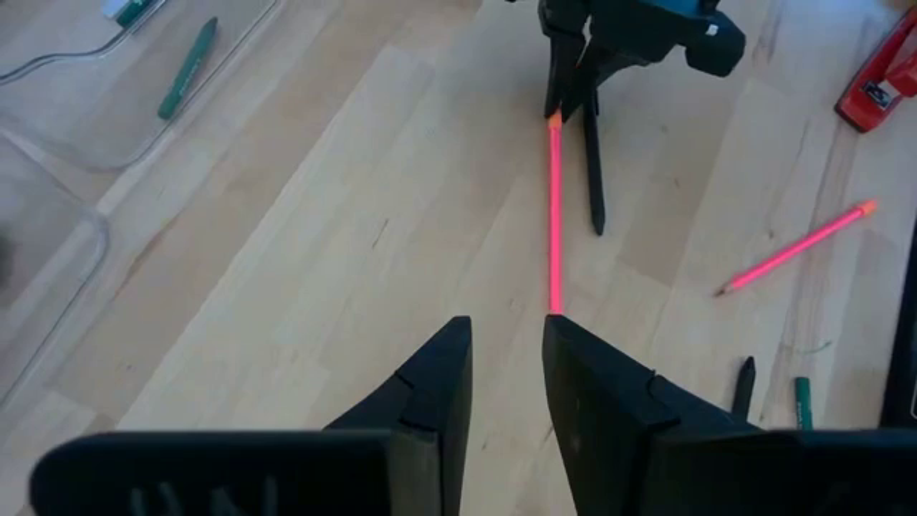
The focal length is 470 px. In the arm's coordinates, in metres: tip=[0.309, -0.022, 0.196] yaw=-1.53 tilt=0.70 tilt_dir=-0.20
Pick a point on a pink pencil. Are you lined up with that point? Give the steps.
Pink pencil: at (864, 208)
Where the gripper would land, going straight down: (417, 391)
Offset right in the picture: about 0.376 m
Offset up in the picture: about 0.153 m
Picture right, in the arm's axes = (cos(yaw), sin(yaw)) = (cos(-1.53), sin(-1.53)) = (0.041, -0.999)
Picture up, in the arm's axes = (-sin(yaw), cos(yaw)) = (0.999, 0.041)
Move = offset right * picture right + offset up * picture up = 0.376 * (0.041, -0.999) + 0.153 * (0.999, 0.041) = (0.168, -0.369) m
New position = tip + move = (0.309, -0.022) + (0.168, -0.369) = (0.477, -0.391) m
Distance to move = sqrt(0.168^2 + (-0.369)^2) = 0.405 m
Lined up (within 0.02 m)? 0.405 >= 0.02, so no
